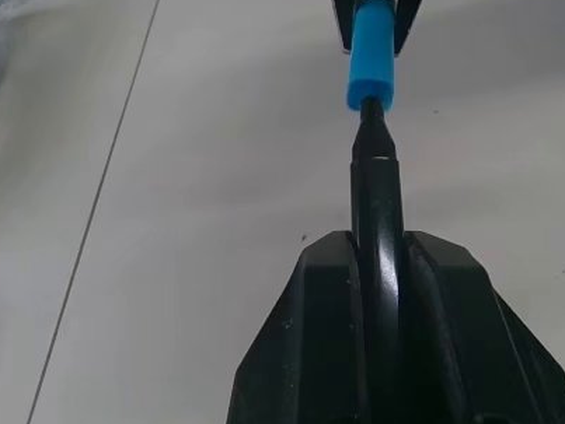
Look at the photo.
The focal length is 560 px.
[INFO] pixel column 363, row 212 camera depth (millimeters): 93
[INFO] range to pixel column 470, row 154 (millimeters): 202
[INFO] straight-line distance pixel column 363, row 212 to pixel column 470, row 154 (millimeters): 124
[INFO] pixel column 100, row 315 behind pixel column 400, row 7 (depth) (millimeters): 95
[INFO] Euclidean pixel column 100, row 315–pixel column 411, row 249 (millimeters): 170
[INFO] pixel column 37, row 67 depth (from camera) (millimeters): 351
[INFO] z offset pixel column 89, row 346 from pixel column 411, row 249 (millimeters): 133
